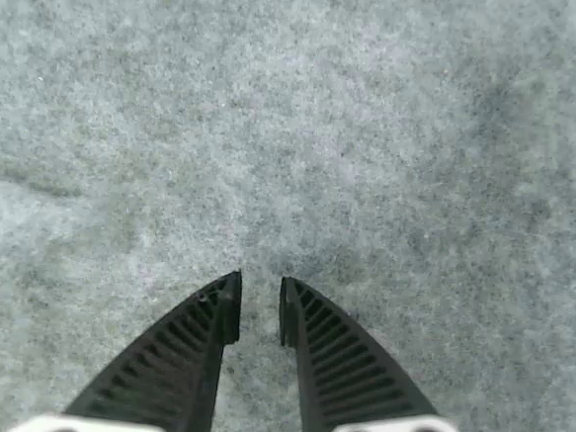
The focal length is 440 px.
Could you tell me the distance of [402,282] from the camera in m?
0.140

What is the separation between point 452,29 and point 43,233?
0.148 metres

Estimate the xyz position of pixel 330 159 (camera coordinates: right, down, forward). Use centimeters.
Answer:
(1.4, -1.8, 14.4)

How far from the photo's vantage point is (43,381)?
0.449 ft

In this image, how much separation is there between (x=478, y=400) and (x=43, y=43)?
180mm

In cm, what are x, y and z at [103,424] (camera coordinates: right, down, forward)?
(-3.0, 3.4, 7.2)

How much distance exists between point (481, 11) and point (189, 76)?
10.0 cm

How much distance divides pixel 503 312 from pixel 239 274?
83 millimetres

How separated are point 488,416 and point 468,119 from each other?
3.66 inches

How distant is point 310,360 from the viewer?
96mm

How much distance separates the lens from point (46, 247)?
0.462 feet

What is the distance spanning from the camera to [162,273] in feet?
0.460

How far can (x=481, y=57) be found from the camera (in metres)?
0.147

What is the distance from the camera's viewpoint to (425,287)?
14.0 cm

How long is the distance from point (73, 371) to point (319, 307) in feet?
0.262

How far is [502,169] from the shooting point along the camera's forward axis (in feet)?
0.470

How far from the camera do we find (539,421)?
0.136 metres

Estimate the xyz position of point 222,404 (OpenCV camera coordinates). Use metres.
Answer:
(-0.020, 0.058, 0.136)
